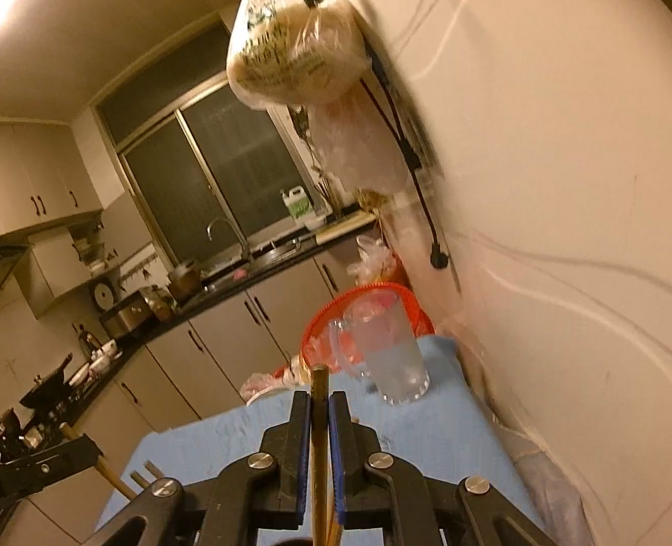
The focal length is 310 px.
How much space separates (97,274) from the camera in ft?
5.514

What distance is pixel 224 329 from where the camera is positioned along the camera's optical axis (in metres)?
1.526

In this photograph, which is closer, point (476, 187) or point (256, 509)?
point (256, 509)

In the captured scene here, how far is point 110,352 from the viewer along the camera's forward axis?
4.303 ft

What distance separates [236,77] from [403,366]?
541mm

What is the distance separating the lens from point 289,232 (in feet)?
6.454

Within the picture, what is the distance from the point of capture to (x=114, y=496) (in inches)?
15.41

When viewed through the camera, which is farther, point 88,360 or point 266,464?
point 88,360

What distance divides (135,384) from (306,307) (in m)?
0.997

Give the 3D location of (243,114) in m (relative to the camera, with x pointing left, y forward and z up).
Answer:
(0.599, 1.864, 1.101)

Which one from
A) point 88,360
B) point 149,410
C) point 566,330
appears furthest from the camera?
point 88,360

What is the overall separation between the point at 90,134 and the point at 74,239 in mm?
845

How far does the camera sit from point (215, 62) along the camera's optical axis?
1716 mm

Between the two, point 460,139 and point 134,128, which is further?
point 134,128

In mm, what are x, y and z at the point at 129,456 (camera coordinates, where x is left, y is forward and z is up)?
(945, 1009, -809)

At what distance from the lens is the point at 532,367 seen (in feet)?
1.217

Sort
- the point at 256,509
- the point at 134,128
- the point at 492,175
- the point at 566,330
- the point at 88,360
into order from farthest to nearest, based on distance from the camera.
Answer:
the point at 134,128
the point at 88,360
the point at 492,175
the point at 566,330
the point at 256,509

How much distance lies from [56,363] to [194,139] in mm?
1719

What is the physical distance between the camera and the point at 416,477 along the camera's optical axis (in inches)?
2.64

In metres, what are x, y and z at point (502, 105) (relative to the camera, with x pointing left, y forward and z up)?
(-0.153, 0.227, 0.158)

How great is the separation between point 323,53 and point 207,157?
182.4 centimetres

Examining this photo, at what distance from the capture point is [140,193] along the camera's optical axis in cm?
190.1

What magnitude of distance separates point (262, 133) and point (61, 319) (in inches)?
71.77
